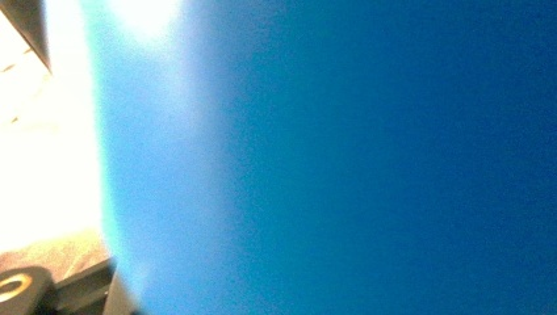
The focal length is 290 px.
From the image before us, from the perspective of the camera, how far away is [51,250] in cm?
33.5

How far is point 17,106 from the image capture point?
54.98 inches

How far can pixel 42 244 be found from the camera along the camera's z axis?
34.0 cm

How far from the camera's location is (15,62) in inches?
65.24
